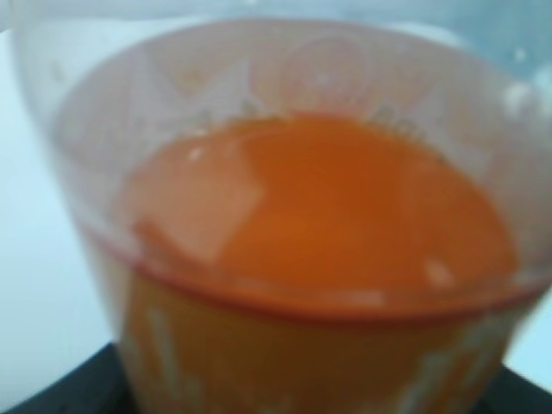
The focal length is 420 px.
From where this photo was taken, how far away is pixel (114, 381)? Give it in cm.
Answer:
7.5 cm
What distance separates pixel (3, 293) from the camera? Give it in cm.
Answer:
19.9 cm
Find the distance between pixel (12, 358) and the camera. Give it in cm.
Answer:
18.1 cm
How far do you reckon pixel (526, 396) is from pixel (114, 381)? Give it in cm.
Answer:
6.9 cm
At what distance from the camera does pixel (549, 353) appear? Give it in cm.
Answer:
18.6 cm
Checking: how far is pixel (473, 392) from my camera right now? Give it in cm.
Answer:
7.1 cm
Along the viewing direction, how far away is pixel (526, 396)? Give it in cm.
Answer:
6.9 cm
